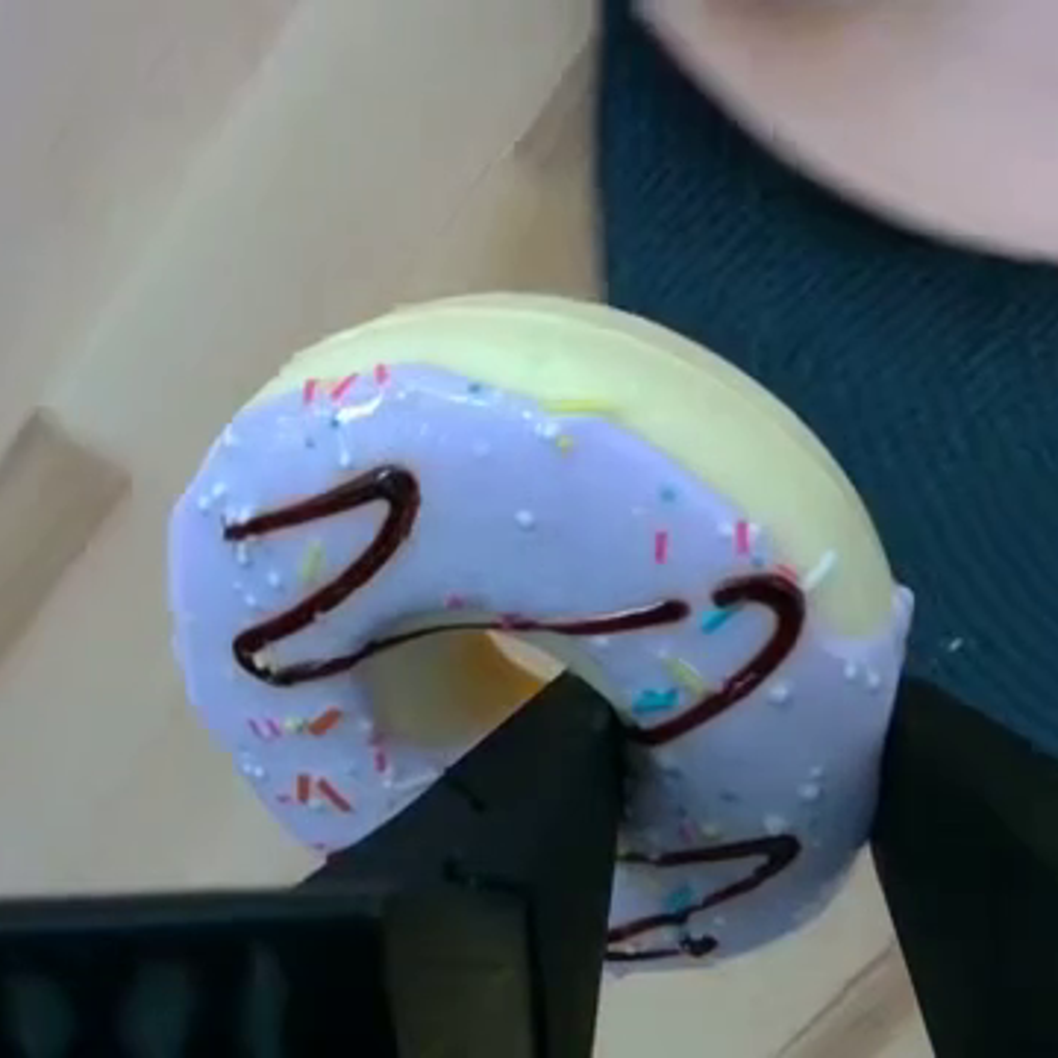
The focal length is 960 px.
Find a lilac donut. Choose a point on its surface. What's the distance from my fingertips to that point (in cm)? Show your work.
Where the fingertips would meet: pixel (751, 705), depth ≈ 11.0 cm
Lilac donut: pixel (539, 636), depth ≈ 8.7 cm
Ahead = object depth - fingertip depth = 8.7 - 11.0 = -2.3 cm
Right of the fingertips ≈ -2.1 cm
Down from the fingertips ≈ -1.0 cm
Straight-line distance = √(ahead² + right² + down²) = √((-2.3)² + (-2.1)² + (-1.0)²) = 3.3 cm
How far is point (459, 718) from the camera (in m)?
0.104
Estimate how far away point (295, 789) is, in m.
0.100
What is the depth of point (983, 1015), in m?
0.075
